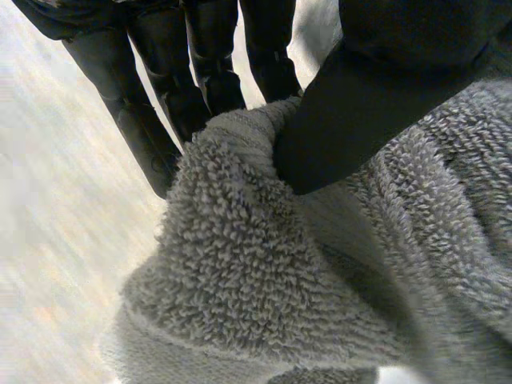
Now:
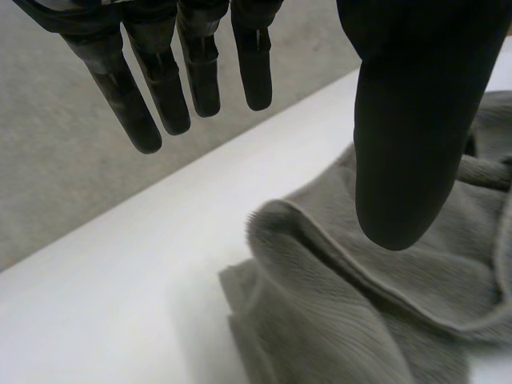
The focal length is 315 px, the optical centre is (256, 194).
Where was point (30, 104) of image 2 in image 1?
[40, 230]
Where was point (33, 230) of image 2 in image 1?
out of view
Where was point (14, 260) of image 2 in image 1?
out of view
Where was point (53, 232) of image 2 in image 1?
out of view
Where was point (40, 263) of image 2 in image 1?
out of view
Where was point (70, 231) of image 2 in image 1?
out of view
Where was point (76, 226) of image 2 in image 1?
out of view
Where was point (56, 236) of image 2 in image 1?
out of view
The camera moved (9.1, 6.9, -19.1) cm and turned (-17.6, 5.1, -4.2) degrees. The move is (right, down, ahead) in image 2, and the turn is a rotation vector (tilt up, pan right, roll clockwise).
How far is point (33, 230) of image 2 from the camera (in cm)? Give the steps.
Same point in image 1: out of view, so can't triangulate
Depth by eye ≈ 65.8 cm
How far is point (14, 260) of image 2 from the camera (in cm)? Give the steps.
Same point in image 1: out of view, so can't triangulate
Depth by eye ≈ 65.5 cm
